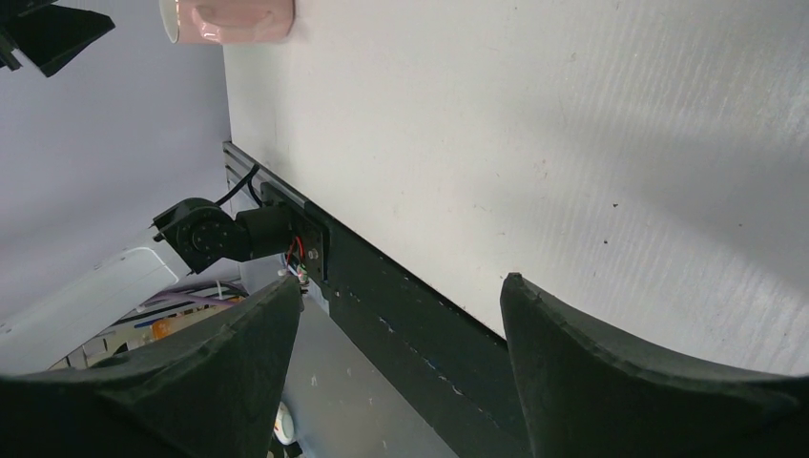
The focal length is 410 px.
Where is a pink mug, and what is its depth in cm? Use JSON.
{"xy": [200, 21], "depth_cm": 35.8}
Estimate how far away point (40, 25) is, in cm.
36.8
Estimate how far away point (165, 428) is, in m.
0.065
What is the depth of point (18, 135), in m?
0.585
